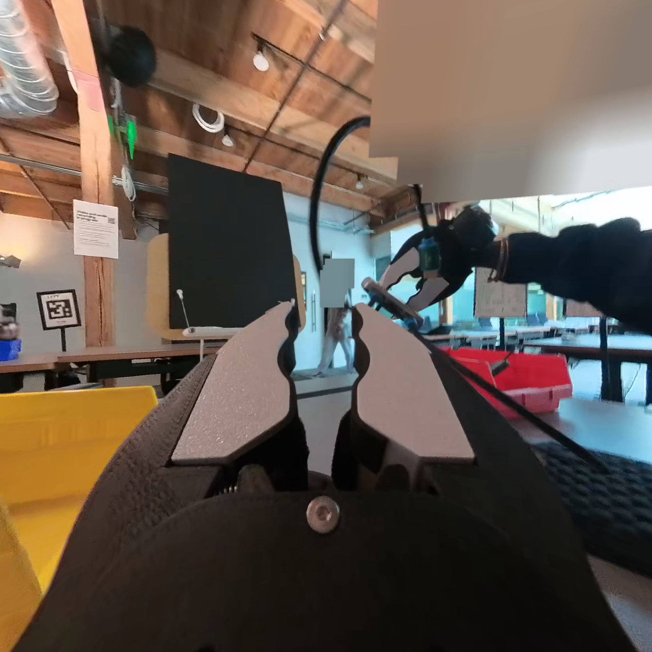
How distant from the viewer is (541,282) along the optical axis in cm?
38.4

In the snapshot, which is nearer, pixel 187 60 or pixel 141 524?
pixel 141 524

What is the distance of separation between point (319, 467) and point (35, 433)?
284 mm

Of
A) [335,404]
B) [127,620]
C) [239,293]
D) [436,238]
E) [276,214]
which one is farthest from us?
[276,214]

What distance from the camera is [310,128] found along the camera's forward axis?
3367 millimetres

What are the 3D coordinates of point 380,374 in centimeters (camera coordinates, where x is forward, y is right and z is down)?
(8.5, 1.7, 1.5)

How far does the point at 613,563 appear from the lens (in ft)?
0.617

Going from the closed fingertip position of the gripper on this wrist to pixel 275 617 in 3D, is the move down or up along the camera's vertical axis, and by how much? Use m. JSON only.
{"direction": "down", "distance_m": 0.051}

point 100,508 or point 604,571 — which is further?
point 604,571

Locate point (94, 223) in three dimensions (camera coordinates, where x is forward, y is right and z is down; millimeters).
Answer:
(2228, -1882, -834)

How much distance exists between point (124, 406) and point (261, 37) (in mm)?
3440

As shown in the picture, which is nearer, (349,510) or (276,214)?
(349,510)

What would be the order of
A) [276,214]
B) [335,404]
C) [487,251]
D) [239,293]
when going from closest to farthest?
[487,251] < [335,404] < [239,293] < [276,214]

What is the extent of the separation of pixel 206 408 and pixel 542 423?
1.167ft

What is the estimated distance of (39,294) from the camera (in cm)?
218.5

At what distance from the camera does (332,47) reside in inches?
99.87

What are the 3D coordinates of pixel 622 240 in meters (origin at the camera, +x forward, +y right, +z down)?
(0.323, 0.350, -0.101)

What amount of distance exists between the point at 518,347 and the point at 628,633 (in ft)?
16.301

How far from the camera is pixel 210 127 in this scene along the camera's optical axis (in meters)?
2.860

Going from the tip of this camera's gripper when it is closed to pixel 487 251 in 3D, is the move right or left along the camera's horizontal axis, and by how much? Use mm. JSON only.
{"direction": "right", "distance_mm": 233}

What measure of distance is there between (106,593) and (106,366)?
6.090 ft

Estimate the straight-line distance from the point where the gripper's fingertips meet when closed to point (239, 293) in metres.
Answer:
0.526

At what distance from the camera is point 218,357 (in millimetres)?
92

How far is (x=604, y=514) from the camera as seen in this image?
21.1 cm

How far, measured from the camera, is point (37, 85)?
198.9 centimetres

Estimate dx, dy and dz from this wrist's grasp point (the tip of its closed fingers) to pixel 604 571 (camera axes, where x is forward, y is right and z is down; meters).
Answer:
(0.039, 0.187, 0.174)

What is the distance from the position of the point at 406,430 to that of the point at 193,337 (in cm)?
56.5
